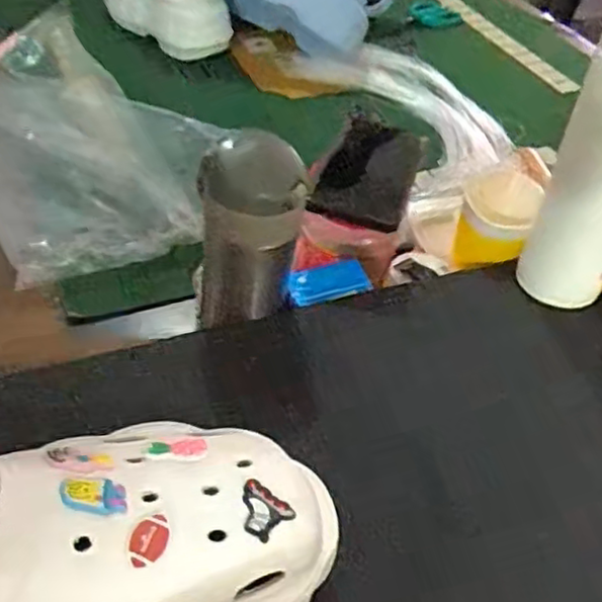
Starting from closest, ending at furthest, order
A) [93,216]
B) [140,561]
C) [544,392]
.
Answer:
[140,561] < [544,392] < [93,216]

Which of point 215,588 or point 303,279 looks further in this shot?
point 303,279

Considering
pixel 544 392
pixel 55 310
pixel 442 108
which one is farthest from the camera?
pixel 442 108

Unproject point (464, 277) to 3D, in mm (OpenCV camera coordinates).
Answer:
(131, -19, 570)

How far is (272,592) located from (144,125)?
1.633ft

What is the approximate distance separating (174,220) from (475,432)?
354 millimetres

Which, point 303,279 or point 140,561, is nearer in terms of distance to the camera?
point 140,561

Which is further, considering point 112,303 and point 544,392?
point 112,303

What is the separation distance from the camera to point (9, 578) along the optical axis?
0.840 feet

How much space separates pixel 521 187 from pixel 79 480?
46.0 cm

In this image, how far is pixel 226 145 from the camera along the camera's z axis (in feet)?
1.46

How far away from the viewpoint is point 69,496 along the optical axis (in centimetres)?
28.7

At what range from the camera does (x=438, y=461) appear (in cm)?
47.1

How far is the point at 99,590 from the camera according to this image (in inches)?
10.70

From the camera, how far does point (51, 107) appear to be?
28.58 inches

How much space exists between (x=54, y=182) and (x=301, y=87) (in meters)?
0.39

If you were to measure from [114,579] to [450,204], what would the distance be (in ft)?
1.81

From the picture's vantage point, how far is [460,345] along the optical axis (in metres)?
0.53

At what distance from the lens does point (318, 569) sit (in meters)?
0.32

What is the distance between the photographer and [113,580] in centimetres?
27.4

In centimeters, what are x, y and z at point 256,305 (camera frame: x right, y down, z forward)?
(-3.1, 0.3, 49.6)

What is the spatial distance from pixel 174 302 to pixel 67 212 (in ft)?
0.48

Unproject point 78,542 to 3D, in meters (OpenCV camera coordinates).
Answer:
(-0.089, 0.097, 0.278)
